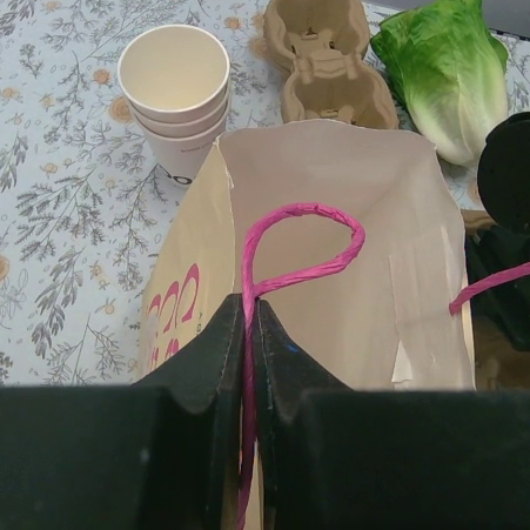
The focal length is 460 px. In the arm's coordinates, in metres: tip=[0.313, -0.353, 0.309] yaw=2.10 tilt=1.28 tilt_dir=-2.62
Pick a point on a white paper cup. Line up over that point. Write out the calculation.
White paper cup: pixel (174, 68)
Going straight down, the gripper lands at: (241, 398)
Offset right in the picture ≈ -0.061 m
Offset up in the picture ≈ 0.248 m
Picture right, in the arm's axes = (cos(yaw), sin(yaw)) = (cos(2.10), sin(2.10)) = (-0.505, 0.863)
Picture up, in the arm's axes = (-sin(yaw), cos(yaw)) = (-0.863, -0.505)
Move = offset right * picture right + offset up * picture up = -0.061 * (-0.505, 0.863) + 0.248 * (-0.863, -0.505) = (-0.183, -0.178) m
New position = tip + move = (0.313, -0.353) + (-0.183, -0.178) = (0.130, -0.531) m
Length of the move = sqrt((-0.183)^2 + (-0.178)^2) = 0.255 m
Lined up to begin with (within 0.02 m)? 0.255 >= 0.02, so no
